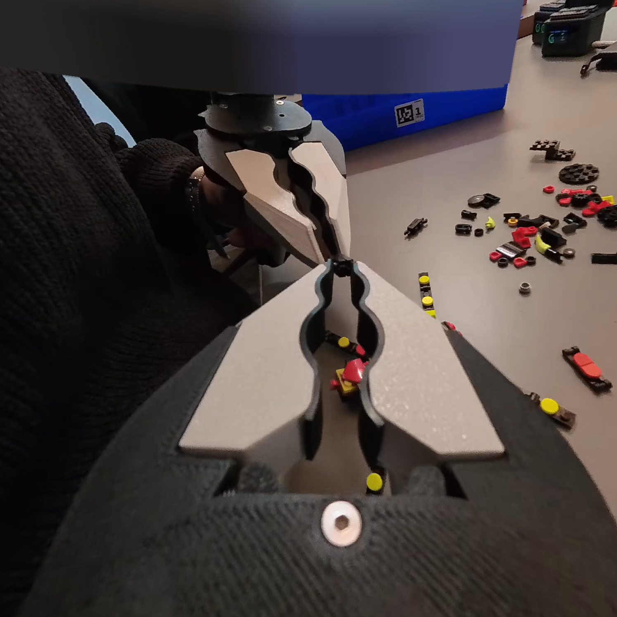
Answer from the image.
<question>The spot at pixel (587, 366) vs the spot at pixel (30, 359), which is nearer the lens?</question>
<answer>The spot at pixel (30, 359)</answer>
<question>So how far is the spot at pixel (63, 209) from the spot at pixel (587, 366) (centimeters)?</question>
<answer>~27.7 centimetres</answer>
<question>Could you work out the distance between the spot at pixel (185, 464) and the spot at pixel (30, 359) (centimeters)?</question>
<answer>~11.3 centimetres</answer>
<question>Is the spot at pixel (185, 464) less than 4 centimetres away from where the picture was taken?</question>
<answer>Nope</answer>
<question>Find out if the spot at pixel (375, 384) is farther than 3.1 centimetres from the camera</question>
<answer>Yep</answer>
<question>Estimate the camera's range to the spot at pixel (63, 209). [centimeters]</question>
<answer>~16.3 centimetres</answer>
